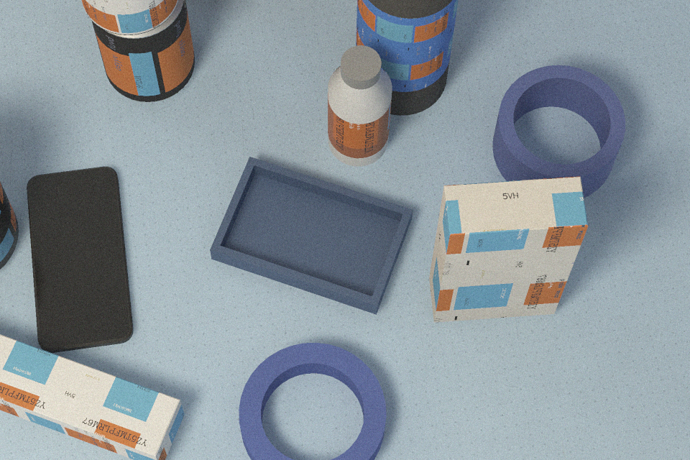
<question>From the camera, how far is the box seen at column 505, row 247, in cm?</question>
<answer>roughly 104.4 cm</answer>
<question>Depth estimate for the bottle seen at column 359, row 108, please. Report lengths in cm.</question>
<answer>roughly 114.1 cm</answer>
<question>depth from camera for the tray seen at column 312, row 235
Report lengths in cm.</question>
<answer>roughly 119.7 cm</answer>
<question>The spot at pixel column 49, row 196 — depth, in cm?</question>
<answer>roughly 120.3 cm</answer>
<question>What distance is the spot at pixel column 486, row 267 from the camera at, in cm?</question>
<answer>roughly 107.4 cm</answer>
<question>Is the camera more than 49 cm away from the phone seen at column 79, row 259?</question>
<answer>yes</answer>
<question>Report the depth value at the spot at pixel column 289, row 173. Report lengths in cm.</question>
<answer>roughly 120.1 cm</answer>
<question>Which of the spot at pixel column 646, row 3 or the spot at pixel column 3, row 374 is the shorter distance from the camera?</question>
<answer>the spot at pixel column 3, row 374</answer>
